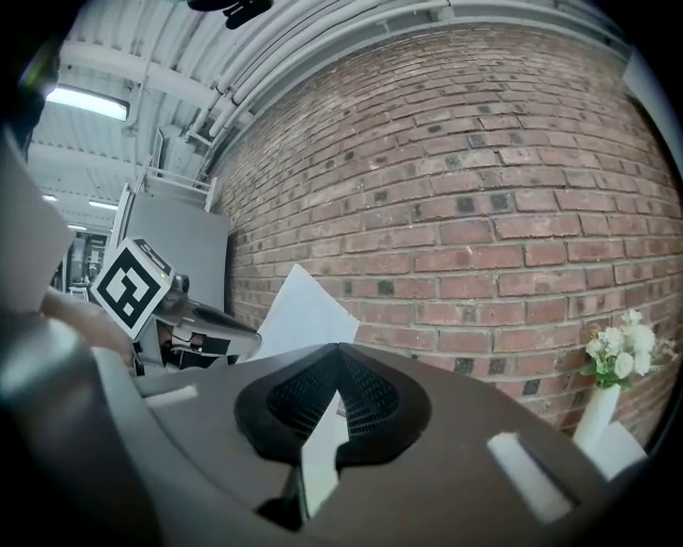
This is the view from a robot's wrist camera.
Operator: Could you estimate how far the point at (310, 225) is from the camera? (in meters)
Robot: 0.516 m
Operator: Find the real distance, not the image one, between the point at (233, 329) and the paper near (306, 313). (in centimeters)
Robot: 9.7 cm
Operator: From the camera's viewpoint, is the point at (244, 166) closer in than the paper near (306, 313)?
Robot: nope
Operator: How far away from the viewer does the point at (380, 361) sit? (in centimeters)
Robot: 7.7 cm
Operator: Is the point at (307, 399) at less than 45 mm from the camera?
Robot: nope
